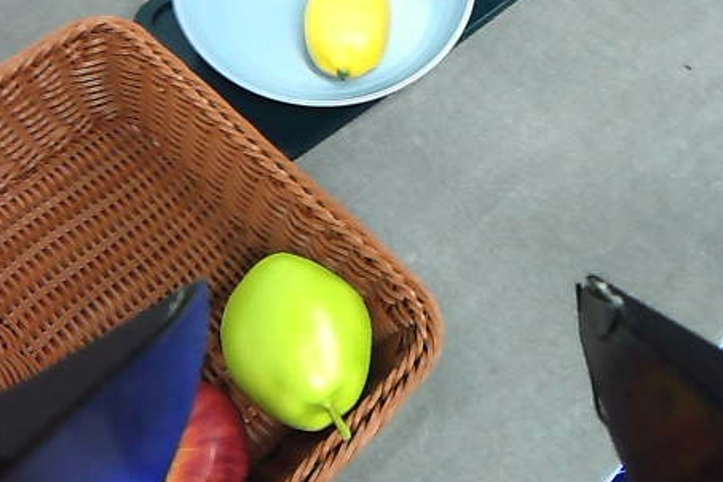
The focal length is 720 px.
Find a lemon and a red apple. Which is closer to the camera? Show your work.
Lemon: pixel (347, 18), depth: about 47.1 cm
Red apple: pixel (209, 470), depth: about 32.5 cm
Compare the depths: 32.5 < 47.1
Closer to the camera: red apple
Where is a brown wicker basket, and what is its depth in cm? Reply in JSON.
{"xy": [85, 182], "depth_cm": 44.5}
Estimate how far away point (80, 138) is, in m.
0.461
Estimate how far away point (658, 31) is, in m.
0.536
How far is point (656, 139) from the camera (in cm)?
48.8
